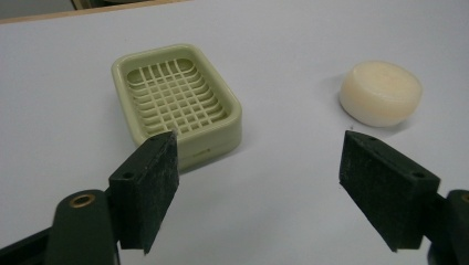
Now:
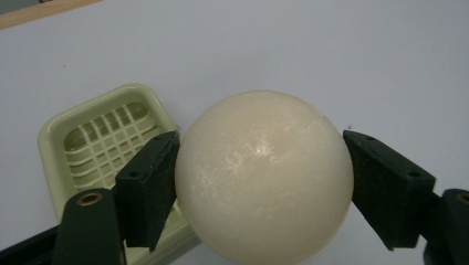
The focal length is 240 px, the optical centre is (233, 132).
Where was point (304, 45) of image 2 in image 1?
[315, 46]
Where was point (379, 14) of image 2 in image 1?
[376, 34]
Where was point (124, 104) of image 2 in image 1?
[175, 58]
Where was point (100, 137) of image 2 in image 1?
[153, 78]
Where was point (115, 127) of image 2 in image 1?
[166, 73]
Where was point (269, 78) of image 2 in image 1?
[286, 63]
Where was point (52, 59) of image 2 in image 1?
[116, 35]
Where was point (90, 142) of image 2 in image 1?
[146, 81]
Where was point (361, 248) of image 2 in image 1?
hidden
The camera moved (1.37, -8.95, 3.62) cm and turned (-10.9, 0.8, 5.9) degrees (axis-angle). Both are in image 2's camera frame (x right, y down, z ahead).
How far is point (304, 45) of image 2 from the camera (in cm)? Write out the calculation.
Match in image 1: (315, 46)
Lens distortion: small
Without the rotation = (315, 46) rotated by (10.9, -0.8, -5.9) degrees = (306, -18)
Parallax in y = -18 - 45 = -63 px
Pixels from centre = -18 - 132 = -150 px
Depth = (focal length * move down - pixels from centre * move ahead) / parallax = (240 * (-8.95) - (-150) * 3.62) / (-63) = (-2148 - (-543)) / (-63) = -1605 / (-63) = 25.5 cm
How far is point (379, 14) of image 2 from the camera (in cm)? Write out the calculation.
Match in image 1: (376, 34)
Lens distortion: small
Without the rotation = (376, 34) rotated by (10.9, -0.8, -5.9) degrees = (373, -40)
Parallax in y = -40 - 14 = -54 px
Pixels from centre = -40 - 132 = -172 px
Depth = (focal length * move down - pixels from centre * move ahead) / parallax = (240 * (-8.95) - (-172) * 3.62) / (-54) = (-2148 - (-622.64)) / (-54) = -1525.36 / (-54) = 28.2 cm
